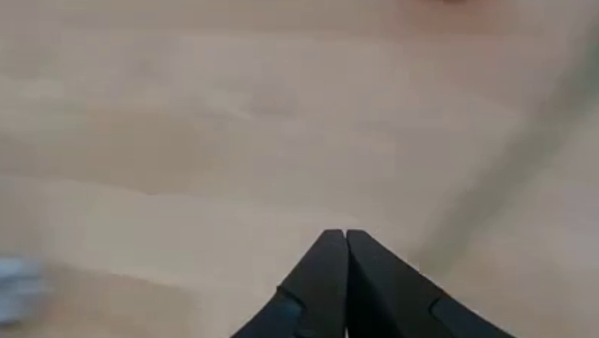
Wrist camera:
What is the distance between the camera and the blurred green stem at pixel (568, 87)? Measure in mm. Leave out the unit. 222
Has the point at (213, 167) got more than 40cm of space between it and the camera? No.
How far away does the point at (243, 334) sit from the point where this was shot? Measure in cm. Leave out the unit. 6.1
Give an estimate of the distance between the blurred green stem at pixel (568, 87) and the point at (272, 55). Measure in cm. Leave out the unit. 15.1
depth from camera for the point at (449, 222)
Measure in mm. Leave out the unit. 224
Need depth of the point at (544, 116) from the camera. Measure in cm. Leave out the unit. 22.2
